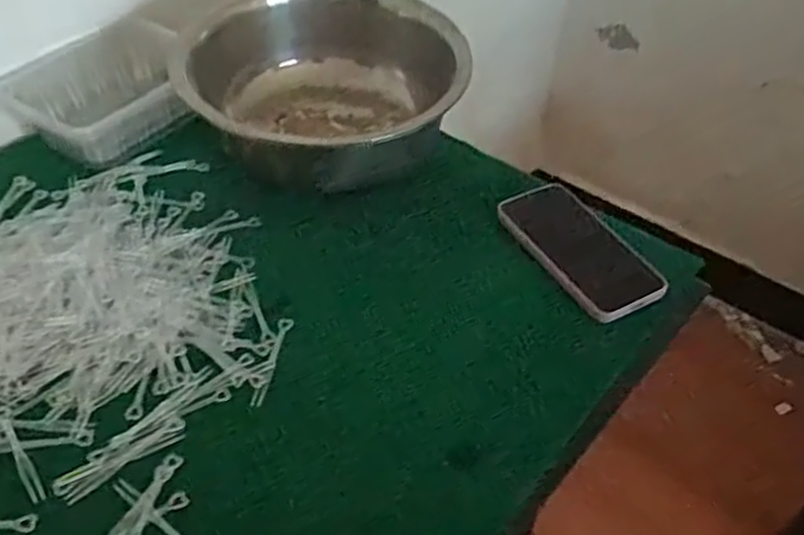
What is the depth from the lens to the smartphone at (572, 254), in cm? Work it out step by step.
Edge pixels: (523, 193), (641, 309)
Real size across the view: about 14.7 cm
Size in the image = sqrt((641 - 523)^2 + (309 - 193)^2) = 165 px
Focal length: about 710 px
Distance from the camera = focal length * real size / size in the image = 710 * 14.7 / 165 = 63.3 cm
